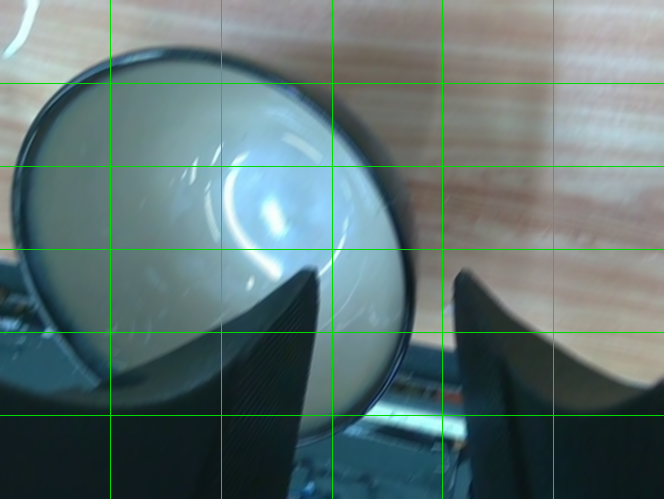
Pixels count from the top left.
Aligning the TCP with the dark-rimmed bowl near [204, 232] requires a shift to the left.
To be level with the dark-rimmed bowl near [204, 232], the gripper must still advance 1.3 inches.
